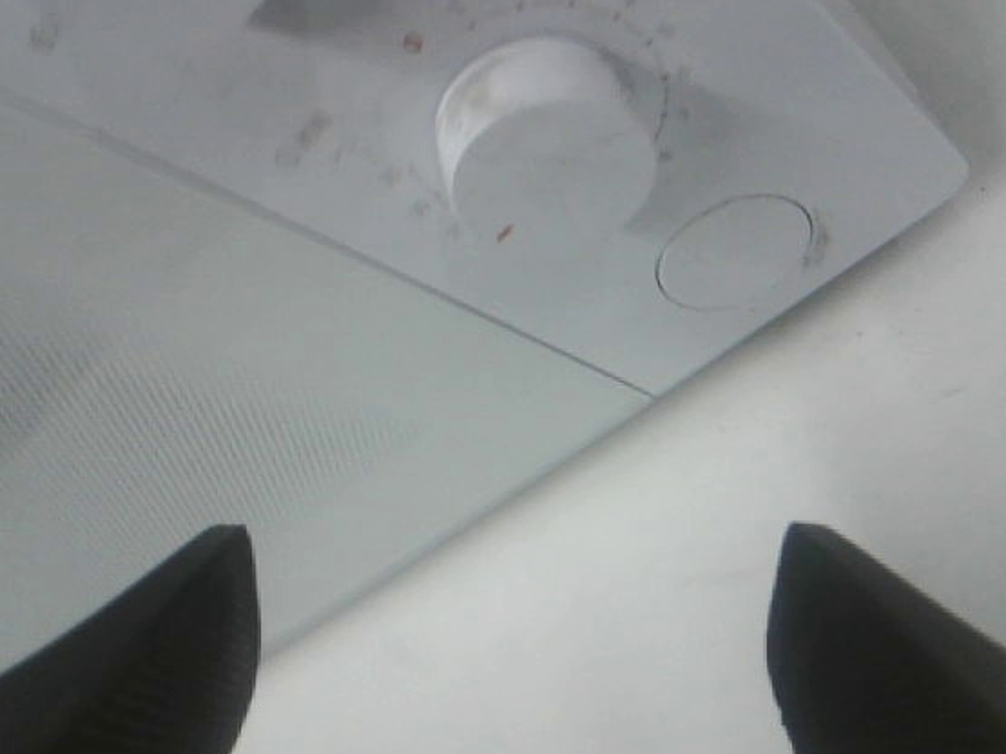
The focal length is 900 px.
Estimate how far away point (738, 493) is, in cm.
22.9
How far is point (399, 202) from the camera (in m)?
0.174
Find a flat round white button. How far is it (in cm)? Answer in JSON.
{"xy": [735, 251], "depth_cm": 20.3}
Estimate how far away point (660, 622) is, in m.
0.232
